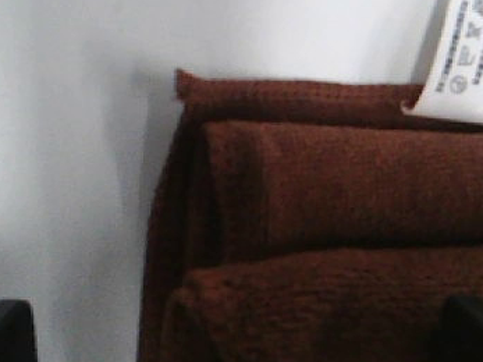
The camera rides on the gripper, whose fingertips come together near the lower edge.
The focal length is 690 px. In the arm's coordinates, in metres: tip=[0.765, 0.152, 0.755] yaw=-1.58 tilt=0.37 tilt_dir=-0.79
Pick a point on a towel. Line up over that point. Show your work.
Towel: at (407, 322)
Going straight down, the gripper lands at: (235, 346)
Gap right in the image ≈ 0.028 m
Gap up in the image ≈ 0.005 m
Image right, in the arm's axes = (cos(yaw), sin(yaw)) = (cos(-1.58), sin(-1.58)) = (-0.009, -1.000)
Image up, in the arm's axes = (-sin(yaw), cos(yaw)) = (1.000, -0.009)
Move = gap right · image right + gap up · image up = 0.028 · (-0.009, -1.000) + 0.005 · (1.000, -0.009) = (0.005, -0.028) m
New position = tip + move = (0.765, 0.152) + (0.005, -0.028) = (0.770, 0.124) m
Length of the move = √(0.005² + (-0.028)²) = 0.028 m
Lined up already (within 0.02 m)? 0.028 ≥ 0.02, so no
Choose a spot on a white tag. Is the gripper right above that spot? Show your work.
White tag: at (478, 52)
Going straight down, the gripper lands at: (235, 346)
Gap right in the image ≈ 0.059 m
Gap up in the image ≈ 0.054 m
Image right, in the arm's axes = (cos(yaw), sin(yaw)) = (cos(-1.58), sin(-1.58)) = (-0.009, -1.000)
Image up, in the arm's axes = (-sin(yaw), cos(yaw)) = (1.000, -0.009)
Move = gap right · image right + gap up · image up = 0.059 · (-0.009, -1.000) + 0.054 · (1.000, -0.009) = (0.053, -0.059) m
New position = tip + move = (0.765, 0.152) + (0.053, -0.059) = (0.818, 0.093) m
Length of the move = √(0.053² + (-0.059)²) = 0.079 m
Lined up (within 0.02 m)? 0.079 ≥ 0.02, so no
